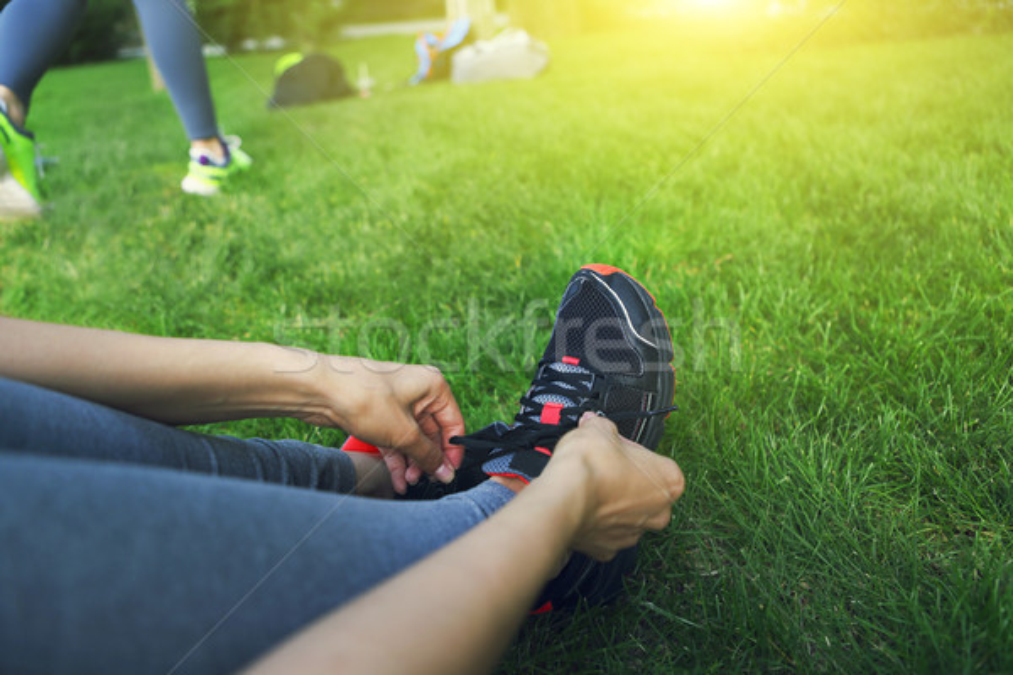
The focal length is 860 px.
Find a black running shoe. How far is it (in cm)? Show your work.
Pixel: (574, 383)
Edge pixels: (537, 610), (618, 269)
Span in pixels = √((618 − 537)² + (610 − 269)²) = 350 px
Real span ≈ 25.2 cm
Depth = focal length × real span ÷ span in pixels = 860 × 25.2 ÷ 350 = 61.9 cm
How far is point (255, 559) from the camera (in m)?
0.37
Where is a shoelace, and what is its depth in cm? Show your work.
Pixel: (532, 410)
Edge pixels: (456, 444), (676, 405)
Span in pixels = √((676 − 456)² + (444 − 405)²) = 223 px
Real span ≈ 15.7 cm
Depth = focal length × real span ÷ span in pixels = 860 × 15.7 ÷ 223 = 60.5 cm
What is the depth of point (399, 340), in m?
0.80
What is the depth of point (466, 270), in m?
0.90
